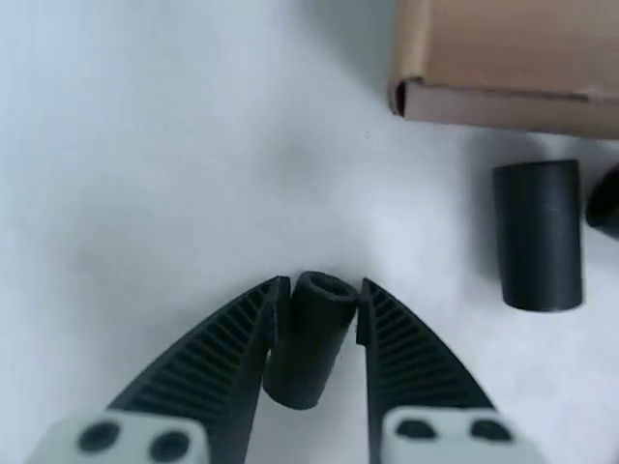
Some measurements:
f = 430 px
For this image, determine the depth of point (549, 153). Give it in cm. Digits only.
11.6

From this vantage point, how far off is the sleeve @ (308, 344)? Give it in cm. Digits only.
12.8

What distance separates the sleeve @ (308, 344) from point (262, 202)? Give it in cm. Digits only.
4.4

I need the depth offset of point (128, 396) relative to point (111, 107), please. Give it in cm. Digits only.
-4.6

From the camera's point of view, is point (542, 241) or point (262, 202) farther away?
point (262, 202)

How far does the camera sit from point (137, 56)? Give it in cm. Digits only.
13.0

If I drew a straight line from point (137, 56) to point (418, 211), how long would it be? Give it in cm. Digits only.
9.4

